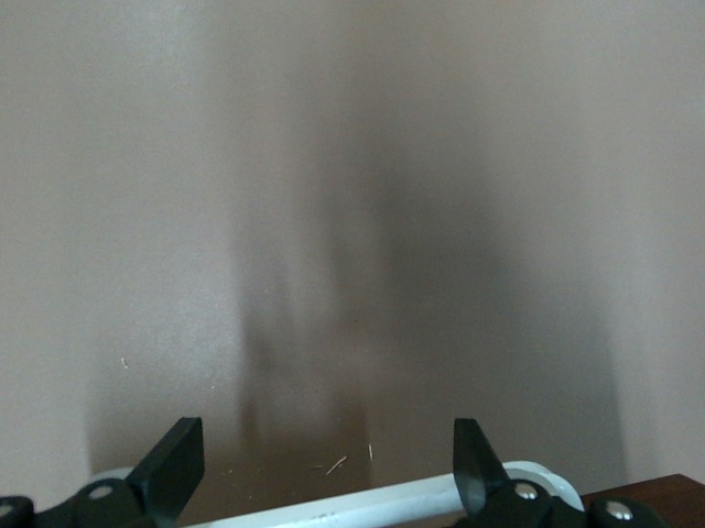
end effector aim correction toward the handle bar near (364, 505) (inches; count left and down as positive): -0.5, 0.6
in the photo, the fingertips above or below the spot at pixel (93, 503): above
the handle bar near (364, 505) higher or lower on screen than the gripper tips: lower
